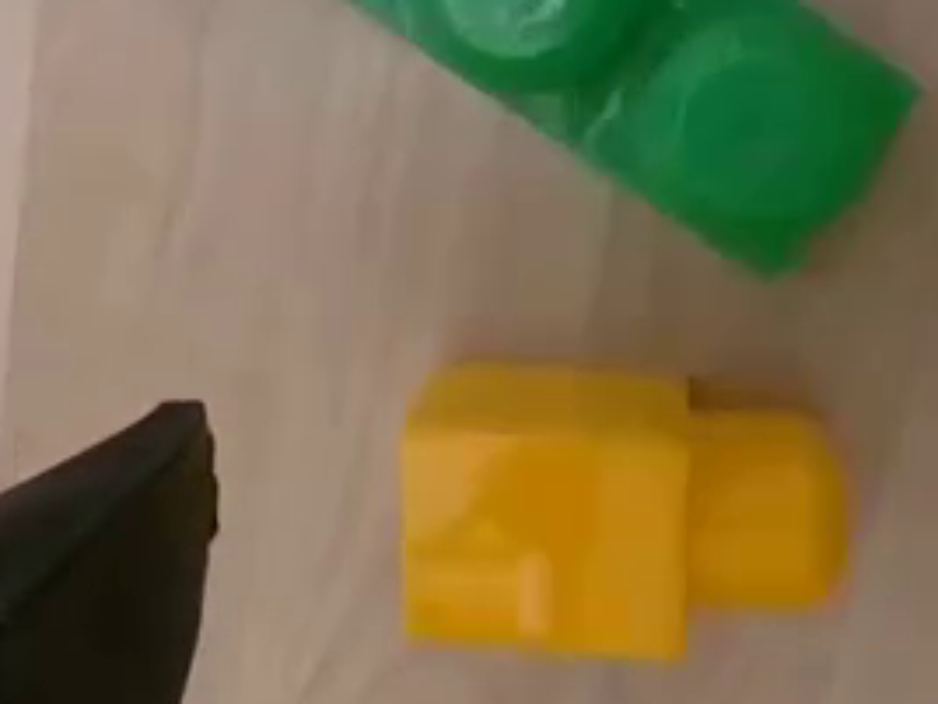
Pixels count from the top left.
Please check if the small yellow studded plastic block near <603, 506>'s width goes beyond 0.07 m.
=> no
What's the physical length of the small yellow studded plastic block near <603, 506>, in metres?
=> 0.058 m
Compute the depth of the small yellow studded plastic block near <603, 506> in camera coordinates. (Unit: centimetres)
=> 14.4 cm
